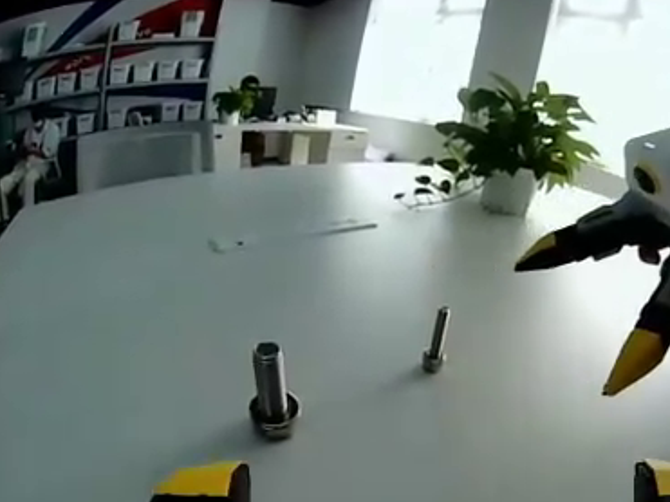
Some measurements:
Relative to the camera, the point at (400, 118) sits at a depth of 376 cm.
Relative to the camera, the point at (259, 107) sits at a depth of 347 cm.
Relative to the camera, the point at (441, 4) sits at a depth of 322 cm.
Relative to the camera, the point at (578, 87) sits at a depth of 222 cm.
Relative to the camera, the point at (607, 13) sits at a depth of 191 cm.
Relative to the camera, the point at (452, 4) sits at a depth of 312 cm.
